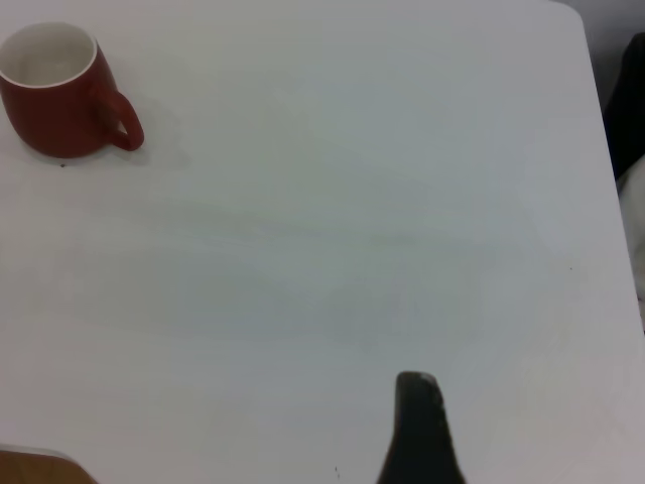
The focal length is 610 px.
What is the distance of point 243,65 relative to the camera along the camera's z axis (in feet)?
2.06

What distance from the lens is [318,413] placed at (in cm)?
45.8

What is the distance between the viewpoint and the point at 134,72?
0.61 meters

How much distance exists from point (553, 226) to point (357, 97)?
0.23 metres

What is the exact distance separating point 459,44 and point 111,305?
446 millimetres

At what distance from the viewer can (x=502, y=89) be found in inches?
24.96

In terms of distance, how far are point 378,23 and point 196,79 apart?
20.9 centimetres

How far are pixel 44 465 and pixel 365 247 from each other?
294 millimetres

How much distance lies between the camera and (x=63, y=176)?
54.7 cm

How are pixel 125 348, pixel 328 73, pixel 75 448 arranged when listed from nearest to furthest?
pixel 75 448, pixel 125 348, pixel 328 73

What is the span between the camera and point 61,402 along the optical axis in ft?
1.47

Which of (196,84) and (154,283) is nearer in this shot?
(154,283)

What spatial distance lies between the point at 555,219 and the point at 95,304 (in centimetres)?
40.4

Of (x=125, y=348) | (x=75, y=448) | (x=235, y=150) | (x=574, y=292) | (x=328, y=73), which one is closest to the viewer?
(x=75, y=448)

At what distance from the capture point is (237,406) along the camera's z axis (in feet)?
1.50

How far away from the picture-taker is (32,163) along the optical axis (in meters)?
0.55

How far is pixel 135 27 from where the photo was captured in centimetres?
64.3

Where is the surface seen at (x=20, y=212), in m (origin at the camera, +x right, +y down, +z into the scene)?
(-0.252, -0.030, 0.526)

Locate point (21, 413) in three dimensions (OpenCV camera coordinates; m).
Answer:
(-0.212, 0.120, 0.444)

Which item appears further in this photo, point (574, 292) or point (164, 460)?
point (574, 292)

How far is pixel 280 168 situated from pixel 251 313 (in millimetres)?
146

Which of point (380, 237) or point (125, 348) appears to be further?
point (380, 237)

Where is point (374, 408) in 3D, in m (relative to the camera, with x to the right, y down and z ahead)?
(0.043, 0.122, 0.462)
